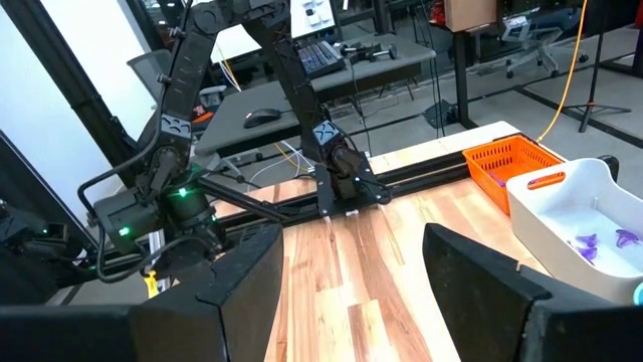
[request] what depth is the spot at pixel column 573, row 169 at
[reply] 467 mm.
[request] If I'm looking through this camera, how far away is the spot at pixel column 252, row 141?
[reply] 1008 mm.
[request] the spot at pixel column 424, row 273 further from lens than the spot at pixel column 600, row 73
True or false?
[reply] False.
[request] Give an estimate of the distance between the spot at pixel column 424, row 273 and the spot at pixel column 67, row 130.
[reply] 2897 mm.
[request] Next, the distance between the spot at pixel column 154, row 139 and the spot at pixel column 573, row 169.
[reply] 583 mm.
